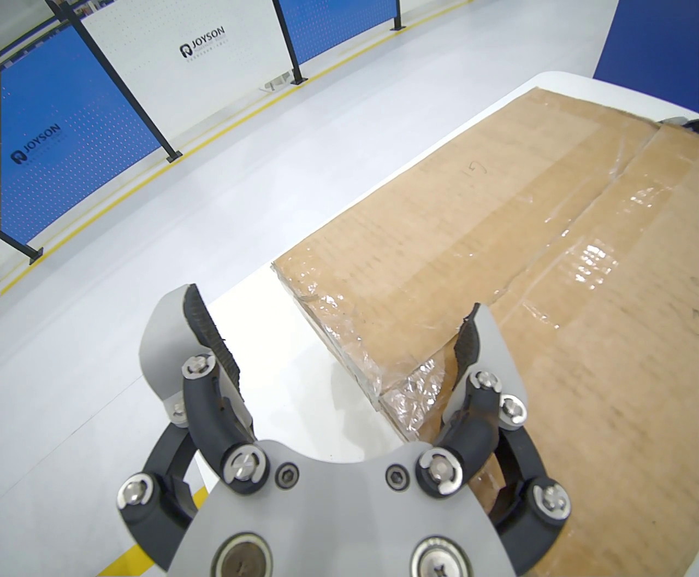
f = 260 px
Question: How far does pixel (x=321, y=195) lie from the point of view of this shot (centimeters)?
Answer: about 155.1 cm

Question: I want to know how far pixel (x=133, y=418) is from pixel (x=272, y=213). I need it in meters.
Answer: about 1.214 m

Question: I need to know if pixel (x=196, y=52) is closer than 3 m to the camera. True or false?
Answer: true

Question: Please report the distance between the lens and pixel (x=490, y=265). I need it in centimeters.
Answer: about 11.8 cm

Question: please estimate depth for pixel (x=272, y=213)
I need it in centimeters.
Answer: about 155.3 cm

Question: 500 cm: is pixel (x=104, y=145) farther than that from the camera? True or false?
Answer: false

